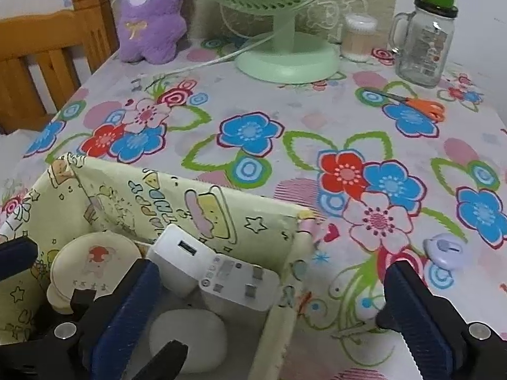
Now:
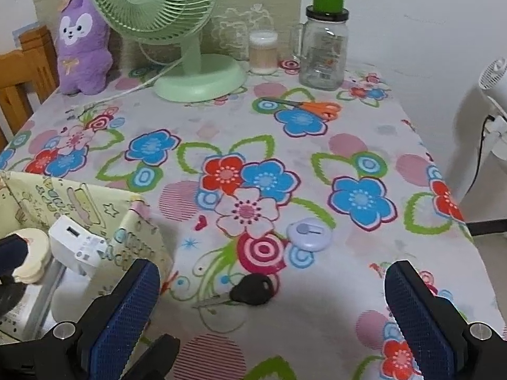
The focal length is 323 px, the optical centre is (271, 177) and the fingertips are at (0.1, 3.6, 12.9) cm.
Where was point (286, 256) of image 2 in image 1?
[426, 275]
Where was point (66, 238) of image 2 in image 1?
[178, 257]
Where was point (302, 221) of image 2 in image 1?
[439, 236]
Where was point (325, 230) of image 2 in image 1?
[462, 247]
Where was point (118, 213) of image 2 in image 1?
[265, 230]
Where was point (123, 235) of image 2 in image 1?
[302, 269]
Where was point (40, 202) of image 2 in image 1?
[130, 202]
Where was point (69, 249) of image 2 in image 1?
[187, 274]
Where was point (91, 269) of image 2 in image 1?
[222, 303]
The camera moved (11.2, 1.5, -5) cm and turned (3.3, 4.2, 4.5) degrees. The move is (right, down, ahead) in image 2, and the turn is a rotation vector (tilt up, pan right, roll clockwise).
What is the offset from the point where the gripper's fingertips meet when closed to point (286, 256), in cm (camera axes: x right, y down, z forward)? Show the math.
In image 1: (426, 275)
Lens distortion: too large to triangulate
Depth: about 31.0 cm
Right of the camera = (x - centre x) * depth / focal length = (286 - 271) * 31.0 / 323 = 1.4 cm
Down from the camera = (y - centre y) * depth / focal length = (256 - 177) * 31.0 / 323 = 7.6 cm
From the fingertips = (right, down, depth) - fingertips = (1.4, 7.6, 31.0) - (0.1, 3.6, 12.9) = (1.3, 4.0, 18.1) cm
Is that point where the fingertips would close? no
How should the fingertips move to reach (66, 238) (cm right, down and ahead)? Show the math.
In image 1: (178, 257)
Lens distortion: too large to triangulate
Depth: about 24.0 cm
Right of the camera: about -18.0 cm
Down from the camera: about 5.4 cm
From the fingertips = (right, down, depth) - fingertips = (-18.0, 5.4, 24.0) - (0.1, 3.6, 12.9) = (-18.1, 1.8, 11.1) cm
Is that point where the fingertips would close? no
